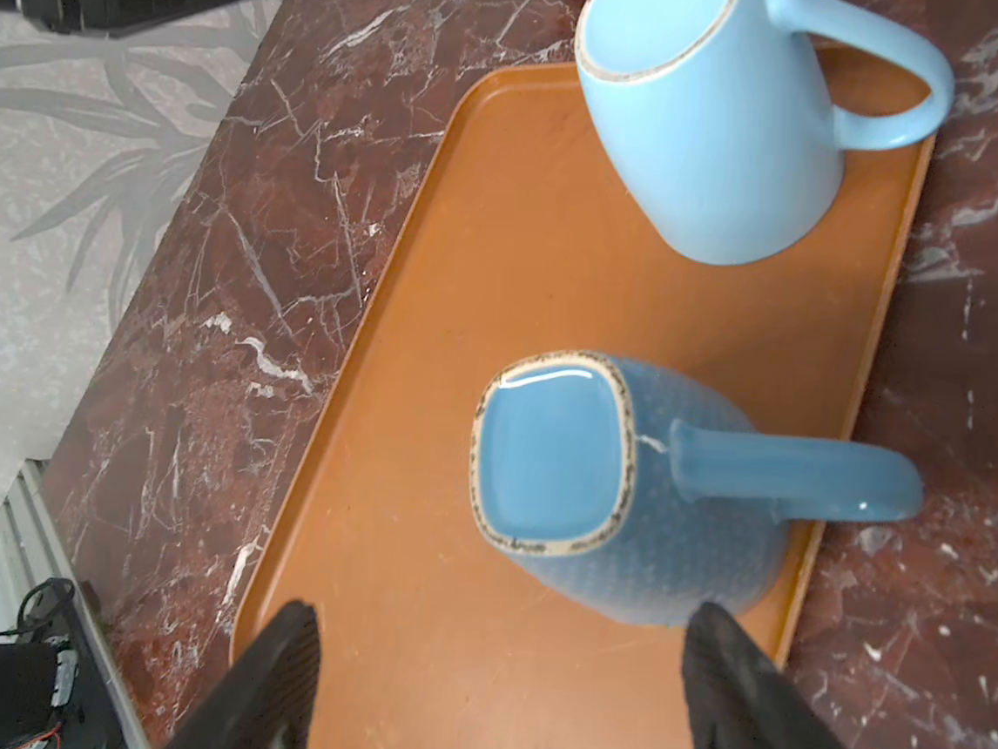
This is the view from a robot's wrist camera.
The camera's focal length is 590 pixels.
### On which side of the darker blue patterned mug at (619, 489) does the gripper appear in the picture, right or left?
left

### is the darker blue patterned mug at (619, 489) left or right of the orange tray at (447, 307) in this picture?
right

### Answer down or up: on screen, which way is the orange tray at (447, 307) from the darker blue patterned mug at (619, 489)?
up

